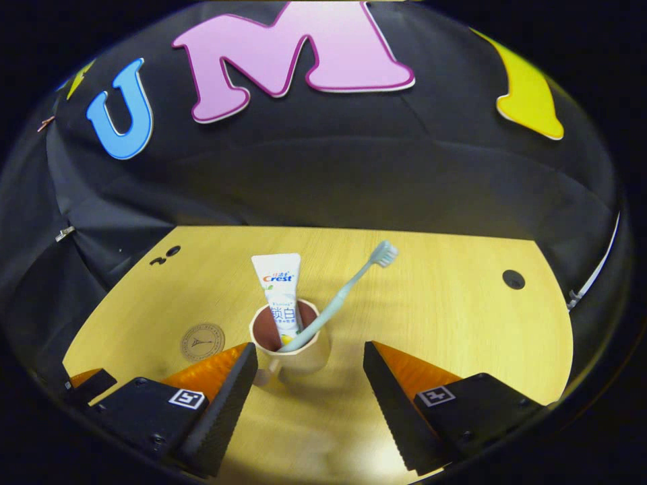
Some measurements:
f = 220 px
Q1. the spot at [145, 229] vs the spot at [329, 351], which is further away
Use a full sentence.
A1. When the spot at [145, 229] and the spot at [329, 351] are compared by camera distance, the farther is the spot at [145, 229].

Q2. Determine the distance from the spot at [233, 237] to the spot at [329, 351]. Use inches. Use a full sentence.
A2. A straight line from the spot at [233, 237] to the spot at [329, 351] would be 18.0 inches long.

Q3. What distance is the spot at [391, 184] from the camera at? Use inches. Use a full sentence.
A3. The distance from the camera to the spot at [391, 184] comes out to 14.6 inches.

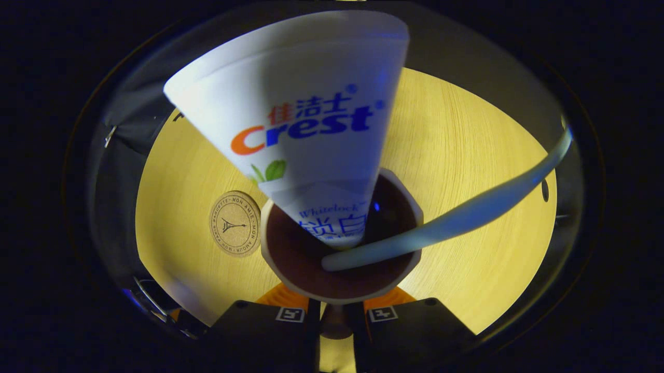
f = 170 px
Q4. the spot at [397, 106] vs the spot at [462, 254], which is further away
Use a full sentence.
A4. When the spot at [397, 106] and the spot at [462, 254] are compared by camera distance, the farther is the spot at [397, 106].

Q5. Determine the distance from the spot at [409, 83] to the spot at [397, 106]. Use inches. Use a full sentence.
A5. A straight line from the spot at [409, 83] to the spot at [397, 106] would be 2.9 inches long.

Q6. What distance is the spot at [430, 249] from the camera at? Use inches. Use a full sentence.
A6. The distance from the camera to the spot at [430, 249] comes out to 6.2 inches.

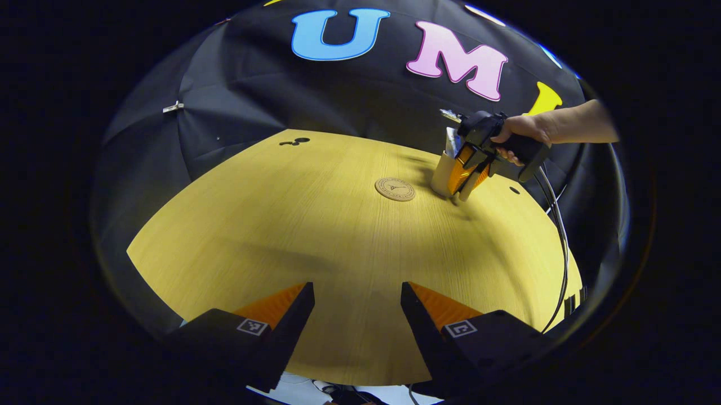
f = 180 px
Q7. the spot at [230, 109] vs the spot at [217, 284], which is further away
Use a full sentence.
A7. When the spot at [230, 109] and the spot at [217, 284] are compared by camera distance, the farther is the spot at [230, 109].

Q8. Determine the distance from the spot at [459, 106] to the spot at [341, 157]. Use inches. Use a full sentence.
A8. A straight line from the spot at [459, 106] to the spot at [341, 157] would be 18.2 inches long.

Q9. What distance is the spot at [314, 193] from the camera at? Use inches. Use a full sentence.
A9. The distance from the camera to the spot at [314, 193] comes out to 12.9 inches.

